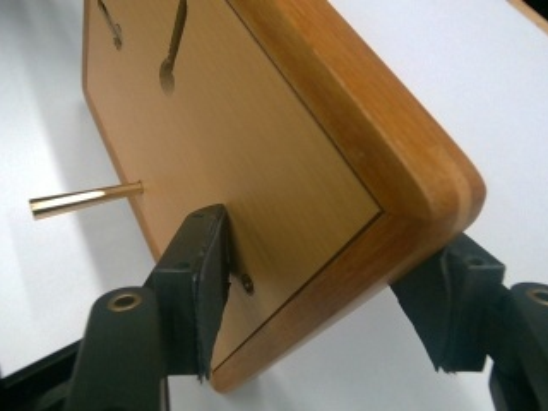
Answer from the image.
Operator: I want to know how far the back panel at 257,146 is from the peg at 81,201.
Robot: 9.5 cm
Operator: Which of these is closer to the viewer: the peg at 81,201 or the back panel at 257,146?
Robot: The back panel
Operator: distance from camera to the spot at pixel 374,24?
Robot: 30.2 cm
